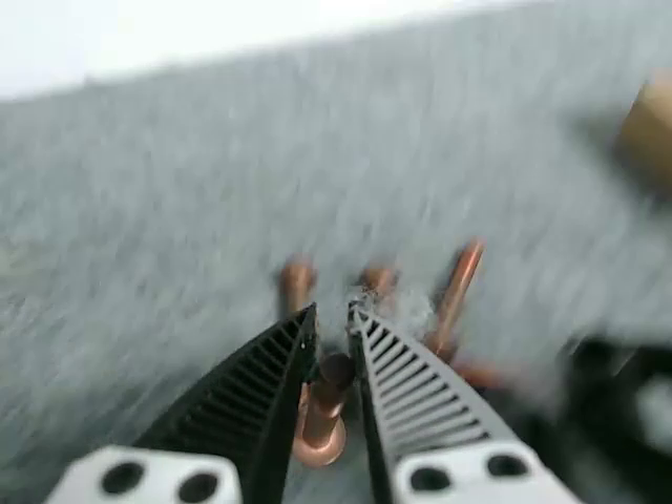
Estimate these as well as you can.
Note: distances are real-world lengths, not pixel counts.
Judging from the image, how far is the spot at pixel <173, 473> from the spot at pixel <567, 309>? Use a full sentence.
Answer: As the crow flies, the spot at pixel <173, 473> to the spot at pixel <567, 309> is 22.9 centimeters.
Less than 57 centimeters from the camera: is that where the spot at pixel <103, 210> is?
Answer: Yes
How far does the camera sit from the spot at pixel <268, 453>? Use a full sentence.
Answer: The spot at pixel <268, 453> has a depth from the camera of 8.9 centimeters.
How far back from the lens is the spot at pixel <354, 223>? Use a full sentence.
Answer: The spot at pixel <354, 223> appears at a camera distance of 29.1 centimeters.
